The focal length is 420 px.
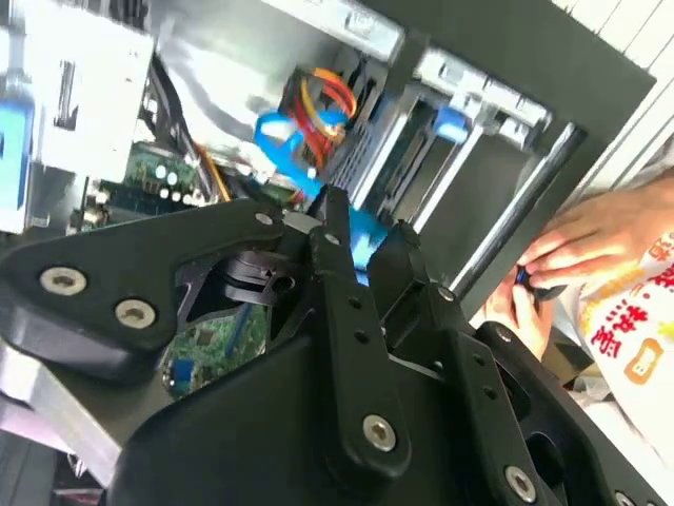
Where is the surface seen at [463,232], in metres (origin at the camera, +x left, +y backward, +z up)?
(-0.084, -0.273, 0.012)

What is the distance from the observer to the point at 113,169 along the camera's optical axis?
175mm

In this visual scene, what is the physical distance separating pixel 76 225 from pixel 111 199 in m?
0.052

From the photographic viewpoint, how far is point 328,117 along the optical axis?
241 mm

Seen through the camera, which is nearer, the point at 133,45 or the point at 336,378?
the point at 336,378

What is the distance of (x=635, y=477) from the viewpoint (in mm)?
84

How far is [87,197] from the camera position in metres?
0.310

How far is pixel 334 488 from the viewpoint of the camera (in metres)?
0.060

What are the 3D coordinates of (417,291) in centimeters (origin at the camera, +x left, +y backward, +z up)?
(-2.7, -13.5, -1.3)

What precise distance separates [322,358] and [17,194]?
0.156 metres

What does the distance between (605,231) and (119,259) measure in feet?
1.608

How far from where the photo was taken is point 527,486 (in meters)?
0.065

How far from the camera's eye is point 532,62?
182mm

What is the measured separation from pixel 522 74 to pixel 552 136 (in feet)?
0.142

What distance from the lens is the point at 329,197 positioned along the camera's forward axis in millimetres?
148

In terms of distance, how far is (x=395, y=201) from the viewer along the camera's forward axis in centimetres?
23.1

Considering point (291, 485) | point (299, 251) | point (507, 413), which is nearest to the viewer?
point (291, 485)

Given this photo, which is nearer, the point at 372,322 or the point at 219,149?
the point at 372,322

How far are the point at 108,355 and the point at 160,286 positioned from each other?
0.016m

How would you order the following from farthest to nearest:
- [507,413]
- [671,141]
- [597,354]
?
[597,354], [671,141], [507,413]

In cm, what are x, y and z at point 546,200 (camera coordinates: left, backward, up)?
(-11.6, -22.9, 2.8)

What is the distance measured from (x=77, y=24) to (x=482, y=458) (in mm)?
177

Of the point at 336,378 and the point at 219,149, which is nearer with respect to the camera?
the point at 336,378
